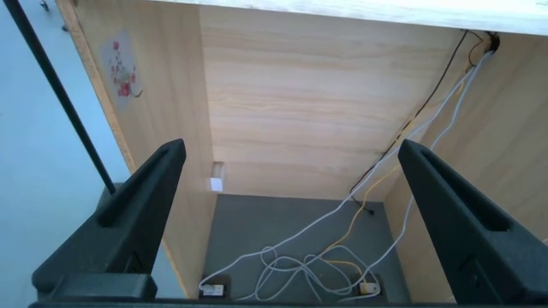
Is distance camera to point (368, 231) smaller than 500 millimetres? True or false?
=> False.
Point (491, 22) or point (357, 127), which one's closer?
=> Point (491, 22).
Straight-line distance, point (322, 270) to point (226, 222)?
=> 410 millimetres.
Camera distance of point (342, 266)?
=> 1112 millimetres.
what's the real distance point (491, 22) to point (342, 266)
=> 1014 millimetres.
